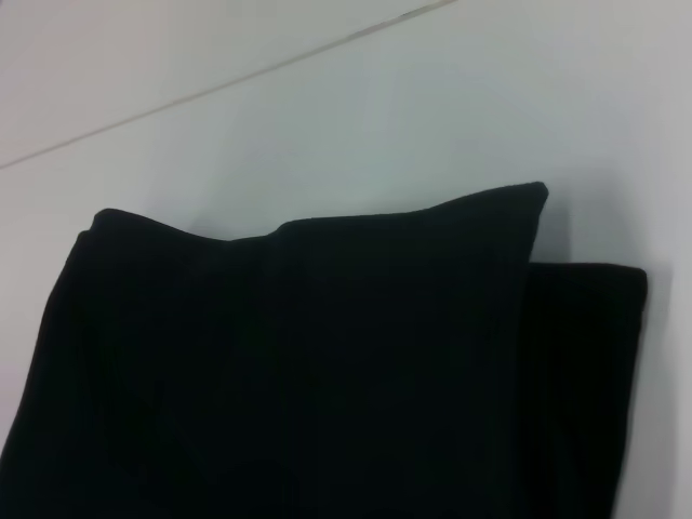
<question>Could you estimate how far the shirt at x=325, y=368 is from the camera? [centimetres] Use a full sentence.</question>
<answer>From the lens, the shirt at x=325, y=368 is about 24.7 centimeters away.</answer>
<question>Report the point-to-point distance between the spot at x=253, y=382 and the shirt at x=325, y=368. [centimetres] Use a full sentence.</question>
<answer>Measured in 3D, the distance from the spot at x=253, y=382 to the shirt at x=325, y=368 is 3.6 centimeters.</answer>
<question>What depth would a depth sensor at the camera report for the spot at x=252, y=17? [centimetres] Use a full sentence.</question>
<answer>The spot at x=252, y=17 is at a depth of 41.9 centimeters.</answer>
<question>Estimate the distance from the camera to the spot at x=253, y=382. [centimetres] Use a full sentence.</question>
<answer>The spot at x=253, y=382 has a depth from the camera of 26.5 centimeters.</answer>
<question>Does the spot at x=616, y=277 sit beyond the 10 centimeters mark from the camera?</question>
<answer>yes</answer>
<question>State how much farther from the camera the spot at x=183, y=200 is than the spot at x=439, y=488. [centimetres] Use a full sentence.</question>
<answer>Along the optical axis, the spot at x=183, y=200 is offset behind the spot at x=439, y=488 by 17.1 centimeters.</answer>
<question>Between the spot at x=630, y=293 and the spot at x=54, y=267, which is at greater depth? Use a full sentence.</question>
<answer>In this photo, of the spot at x=630, y=293 and the spot at x=54, y=267, the more distant one is the spot at x=54, y=267.</answer>
